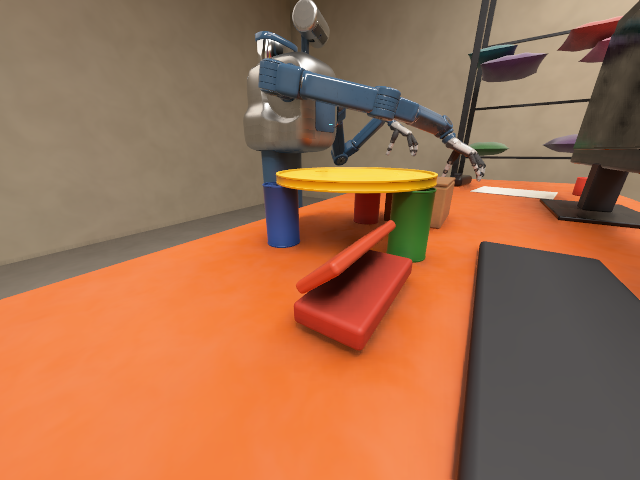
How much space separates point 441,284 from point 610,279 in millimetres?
211

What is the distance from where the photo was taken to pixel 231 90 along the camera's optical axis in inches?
157.25

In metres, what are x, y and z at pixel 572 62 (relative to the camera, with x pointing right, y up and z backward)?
(3.121, 2.194, -2.946)

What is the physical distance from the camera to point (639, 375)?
0.180m

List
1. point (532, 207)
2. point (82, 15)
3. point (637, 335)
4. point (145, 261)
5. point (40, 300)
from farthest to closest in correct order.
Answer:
point (82, 15)
point (532, 207)
point (145, 261)
point (40, 300)
point (637, 335)

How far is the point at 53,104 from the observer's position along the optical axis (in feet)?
7.959

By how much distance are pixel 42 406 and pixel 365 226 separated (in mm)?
552

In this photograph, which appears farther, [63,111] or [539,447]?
[63,111]

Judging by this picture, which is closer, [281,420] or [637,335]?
[281,420]

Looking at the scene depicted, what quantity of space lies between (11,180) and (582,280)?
3.917 metres

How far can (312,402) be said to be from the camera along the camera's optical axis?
0.180m

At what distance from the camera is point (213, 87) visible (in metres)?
3.736

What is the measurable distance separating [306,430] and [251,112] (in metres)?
1.323

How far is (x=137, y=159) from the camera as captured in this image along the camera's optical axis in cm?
309.6

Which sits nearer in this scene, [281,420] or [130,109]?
[281,420]

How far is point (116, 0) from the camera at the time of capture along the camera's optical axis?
266.2cm

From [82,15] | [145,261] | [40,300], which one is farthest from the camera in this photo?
[82,15]

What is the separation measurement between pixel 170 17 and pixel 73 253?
3.177 meters

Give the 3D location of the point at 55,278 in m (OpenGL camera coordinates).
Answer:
(-2.327, -0.339, -2.096)

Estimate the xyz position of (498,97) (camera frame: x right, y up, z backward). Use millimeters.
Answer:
(2552, 2037, -3407)

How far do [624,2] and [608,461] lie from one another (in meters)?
4.889

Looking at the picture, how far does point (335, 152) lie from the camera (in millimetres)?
1720

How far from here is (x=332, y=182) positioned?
0.347 metres
